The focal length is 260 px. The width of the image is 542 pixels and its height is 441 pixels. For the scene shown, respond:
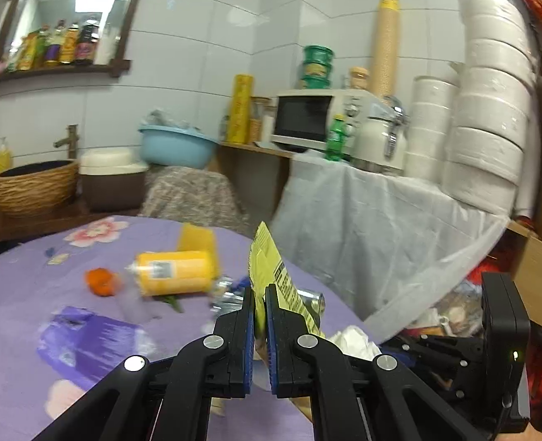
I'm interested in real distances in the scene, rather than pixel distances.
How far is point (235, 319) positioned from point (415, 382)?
2.67 inches

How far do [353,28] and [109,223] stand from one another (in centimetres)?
142.2

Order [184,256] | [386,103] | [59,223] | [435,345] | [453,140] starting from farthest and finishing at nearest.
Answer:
[386,103], [59,223], [453,140], [184,256], [435,345]

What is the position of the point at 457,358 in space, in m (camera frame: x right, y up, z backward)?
(0.163, -0.117, -0.151)

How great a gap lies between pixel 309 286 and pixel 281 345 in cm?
39.1

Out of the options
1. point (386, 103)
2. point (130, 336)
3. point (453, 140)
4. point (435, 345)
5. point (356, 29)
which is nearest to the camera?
point (435, 345)

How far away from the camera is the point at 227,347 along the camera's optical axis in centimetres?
7.4

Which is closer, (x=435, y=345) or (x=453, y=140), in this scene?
(x=435, y=345)

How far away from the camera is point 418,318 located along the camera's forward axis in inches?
20.54

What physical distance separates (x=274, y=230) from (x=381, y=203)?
15.51 inches

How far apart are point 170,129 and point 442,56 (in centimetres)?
116.6

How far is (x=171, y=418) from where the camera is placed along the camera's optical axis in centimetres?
4.0

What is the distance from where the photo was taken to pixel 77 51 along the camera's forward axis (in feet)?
2.079

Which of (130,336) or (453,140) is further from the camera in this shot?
(453,140)

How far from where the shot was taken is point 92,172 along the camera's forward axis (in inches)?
23.73

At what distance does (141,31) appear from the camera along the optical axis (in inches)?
33.52

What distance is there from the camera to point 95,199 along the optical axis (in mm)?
644

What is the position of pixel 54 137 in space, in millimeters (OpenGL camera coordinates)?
(-951, 381, -776)

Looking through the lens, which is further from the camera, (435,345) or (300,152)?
(300,152)

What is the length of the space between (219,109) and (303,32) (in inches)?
24.53

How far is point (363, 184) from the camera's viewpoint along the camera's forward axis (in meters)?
0.692

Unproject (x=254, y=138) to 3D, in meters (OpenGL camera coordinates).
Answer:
(-0.078, 0.405, -1.204)

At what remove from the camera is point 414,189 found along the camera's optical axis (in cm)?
58.5
